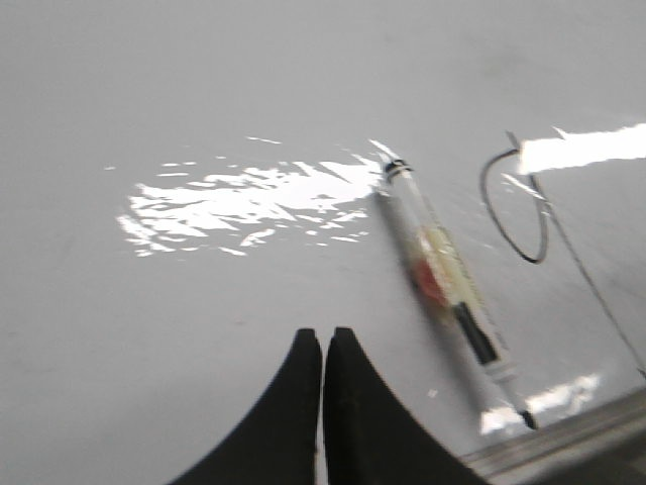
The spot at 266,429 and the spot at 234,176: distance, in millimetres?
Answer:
184
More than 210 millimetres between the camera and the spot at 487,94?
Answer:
yes
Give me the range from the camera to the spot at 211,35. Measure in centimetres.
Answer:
28.6
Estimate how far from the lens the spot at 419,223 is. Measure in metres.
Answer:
0.253
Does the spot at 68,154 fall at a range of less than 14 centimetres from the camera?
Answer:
no
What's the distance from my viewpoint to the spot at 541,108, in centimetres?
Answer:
34.8
